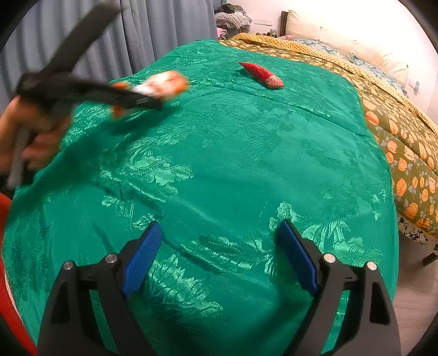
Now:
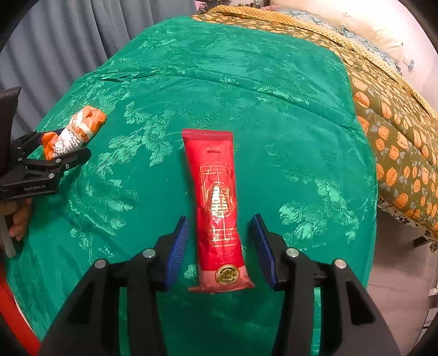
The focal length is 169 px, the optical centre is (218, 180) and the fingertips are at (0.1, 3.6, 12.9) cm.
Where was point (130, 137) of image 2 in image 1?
[179, 126]
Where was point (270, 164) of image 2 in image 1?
[306, 155]
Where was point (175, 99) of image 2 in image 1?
[219, 103]
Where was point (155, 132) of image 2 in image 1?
[204, 125]
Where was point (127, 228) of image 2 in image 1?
[178, 196]
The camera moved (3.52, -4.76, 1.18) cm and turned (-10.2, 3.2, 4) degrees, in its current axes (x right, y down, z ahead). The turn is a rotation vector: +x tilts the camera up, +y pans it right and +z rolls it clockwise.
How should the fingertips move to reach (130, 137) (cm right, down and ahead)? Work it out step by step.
Same point in image 1: (179, 126)
Lens distortion: large, but it has little effect on this depth
Without the rotation = (179, 126) rotated by (10.2, -3.2, -4) degrees = (160, 93)
Parallax in y = 93 − 137 = -44 px
Pixels from centre = 93 − 180 = -87 px
Depth = (focal length × move down − pixels from centre × move ahead) / parallax = (169 × (-4.76) − (-87) × 1.18) / (-44) = (-804.44 − (-102.66)) / (-44) = -701.78 / (-44) = 15.9 cm
Right of the camera ≈ -9.4 cm
Down from the camera ≈ -4.6 cm
Offset = (right, down, depth) − fingertips = (-9.4, -4.6, 15.9) − (0.1, 3.6, 12.9) = (-9.5, -8.2, 3.0) cm
Would the fingertips close on that exact spot? no
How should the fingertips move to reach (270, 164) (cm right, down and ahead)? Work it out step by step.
Same point in image 1: (306, 155)
Lens distortion: too large to triangulate
Estimated depth ≈ 14.7 cm
Right of the camera = (x − centre x) × depth / focal length = (270 − 218) × 14.7 / 169 = 4.5 cm
Down from the camera = (y − centre y) × depth / focal length = (164 − 180) × 14.7 / 169 = -1.4 cm
Offset = (right, down, depth) − fingertips = (4.5, -1.4, 14.7) − (0.1, 3.6, 12.9) = (4.4, -5.0, 1.8) cm
Would the fingertips close on that exact spot? no
